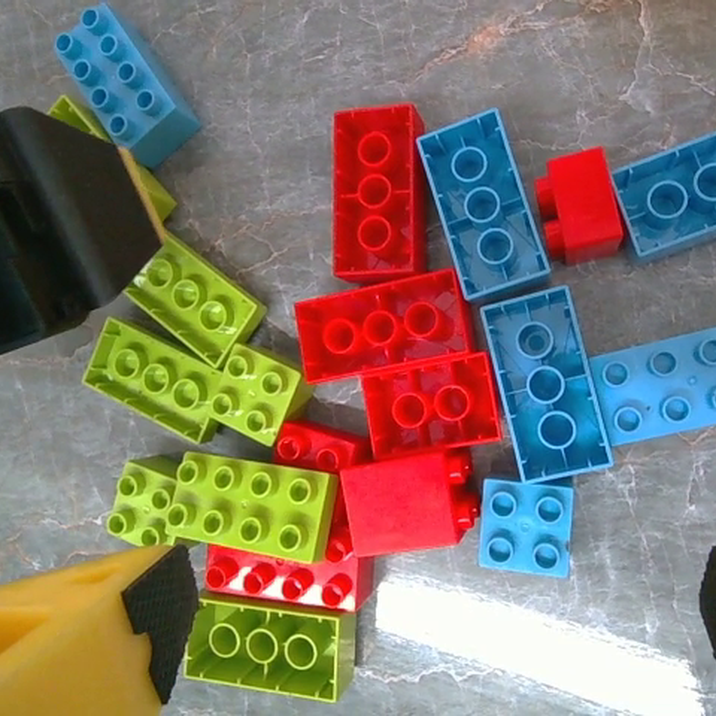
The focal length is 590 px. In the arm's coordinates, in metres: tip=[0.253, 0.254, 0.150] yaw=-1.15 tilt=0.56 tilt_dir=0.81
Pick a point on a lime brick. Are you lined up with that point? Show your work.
Lime brick: pixel (142, 372)
Where the gripper would land: (522, 474)
Gap right in the picture ~ -0.162 m
Gap up in the picture ~ 0.037 m
Picture right, in the arm's axes = (cos(yaw), sin(yaw)) = (cos(-1.15), sin(-1.15)) = (0.408, -0.913)
Picture up, in the arm's axes = (-sin(yaw), cos(yaw)) = (0.913, 0.408)
Move = gap right * picture right + gap up * picture up = -0.162 * (0.408, -0.913) + 0.037 * (0.913, 0.408) = (-0.032, 0.163) m
Target = tip + move = (0.253, 0.254) + (-0.032, 0.163) = (0.221, 0.417) m
Distance to move = sqrt((-0.032)**2 + 0.163**2) = 0.166 m
Lined up (within 0.02 m)? 0.166 >= 0.02, so no
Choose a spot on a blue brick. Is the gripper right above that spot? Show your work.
Blue brick: pixel (492, 237)
Where the gripper would land: (522, 474)
Gap right in the picture ~ -0.010 m
Gap up in the picture ~ 0.083 m
Picture right, in the arm's axes = (cos(yaw), sin(yaw)) = (cos(-1.15), sin(-1.15)) = (0.408, -0.913)
Picture up, in the arm's axes = (-sin(yaw), cos(yaw)) = (0.913, 0.408)
Move = gap right * picture right + gap up * picture up = -0.010 * (0.408, -0.913) + 0.083 * (0.913, 0.408) = (0.072, 0.043) m
Target = tip + move = (0.253, 0.254) + (0.072, 0.043) = (0.325, 0.297) m
Distance to move = sqrt(0.072**2 + 0.043**2) = 0.084 m
Lined up (within 0.02 m)? 0.084 >= 0.02, so no
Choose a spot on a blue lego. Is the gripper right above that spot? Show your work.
Blue lego: pixel (129, 90)
Where the gripper would land: (522, 474)
Gap right in the picture ~ -0.165 m
Gap up in the picture ~ 0.158 m
Picture right, in the arm's axes = (cos(yaw), sin(yaw)) = (cos(-1.15), sin(-1.15)) = (0.408, -0.913)
Picture up, in the arm's axes = (-sin(yaw), cos(yaw)) = (0.913, 0.408)
Move = gap right * picture right + gap up * picture up = -0.165 * (0.408, -0.913) + 0.158 * (0.913, 0.408) = (0.077, 0.215) m
Target = tip + move = (0.253, 0.254) + (0.077, 0.215) = (0.330, 0.469) m
Distance to move = sqrt(0.077**2 + 0.215**2) = 0.228 m
Lined up (within 0.02 m)? 0.228 >= 0.02, so no
